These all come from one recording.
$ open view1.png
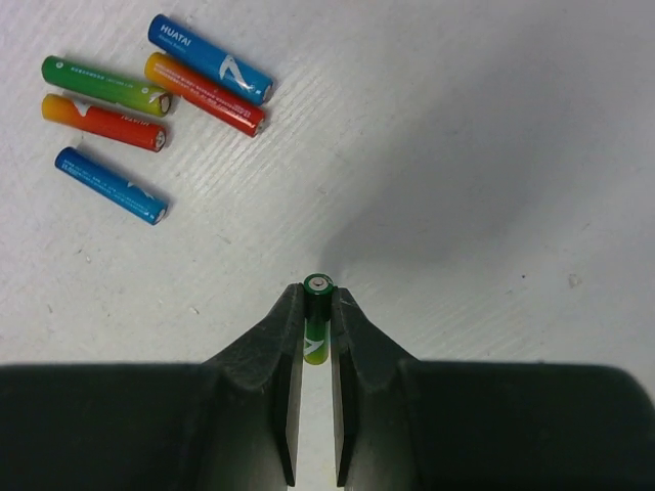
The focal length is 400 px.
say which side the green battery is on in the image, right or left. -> Left
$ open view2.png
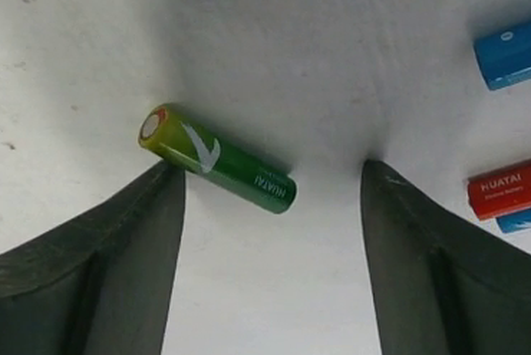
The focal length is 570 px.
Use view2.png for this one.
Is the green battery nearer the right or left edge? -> Left
